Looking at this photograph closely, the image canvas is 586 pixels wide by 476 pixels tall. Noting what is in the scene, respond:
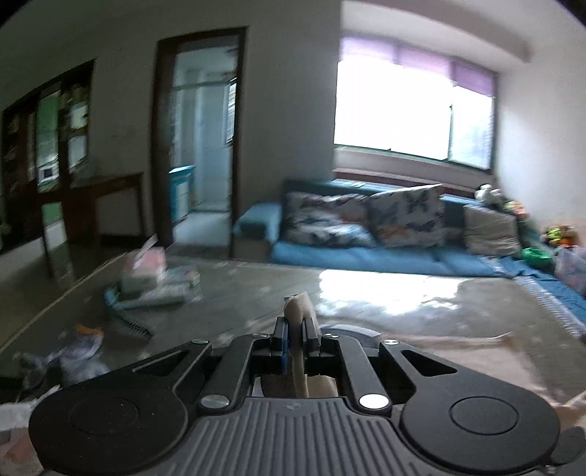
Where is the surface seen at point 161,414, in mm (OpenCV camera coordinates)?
(-32, 38, 51)

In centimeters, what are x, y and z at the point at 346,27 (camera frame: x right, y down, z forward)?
(55.5, -245.9, 206.7)

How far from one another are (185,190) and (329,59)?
7.922 ft

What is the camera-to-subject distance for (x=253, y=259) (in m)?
1.441

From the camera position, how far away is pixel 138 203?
2186 millimetres

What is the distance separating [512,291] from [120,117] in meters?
2.967

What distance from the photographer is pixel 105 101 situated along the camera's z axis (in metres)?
1.825

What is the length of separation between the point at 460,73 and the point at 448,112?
563mm

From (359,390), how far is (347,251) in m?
1.651

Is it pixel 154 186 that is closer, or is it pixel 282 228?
pixel 282 228

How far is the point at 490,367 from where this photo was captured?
1.082 feet

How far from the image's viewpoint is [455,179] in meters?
2.540

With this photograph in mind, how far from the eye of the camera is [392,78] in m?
2.302

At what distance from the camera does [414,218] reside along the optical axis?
191.9 cm

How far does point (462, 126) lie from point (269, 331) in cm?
325.1

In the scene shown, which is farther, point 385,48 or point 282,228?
point 385,48

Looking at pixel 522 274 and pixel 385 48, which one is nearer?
pixel 522 274

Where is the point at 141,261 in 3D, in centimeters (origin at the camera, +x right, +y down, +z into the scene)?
(-31.1, 0.8, 49.0)

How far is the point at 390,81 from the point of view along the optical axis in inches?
91.39

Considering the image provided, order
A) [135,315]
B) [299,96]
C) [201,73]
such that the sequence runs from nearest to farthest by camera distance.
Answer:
[135,315]
[299,96]
[201,73]

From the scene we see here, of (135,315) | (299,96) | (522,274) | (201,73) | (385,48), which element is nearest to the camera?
(135,315)

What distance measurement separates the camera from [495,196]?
1.961 m

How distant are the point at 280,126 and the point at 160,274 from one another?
1.809m
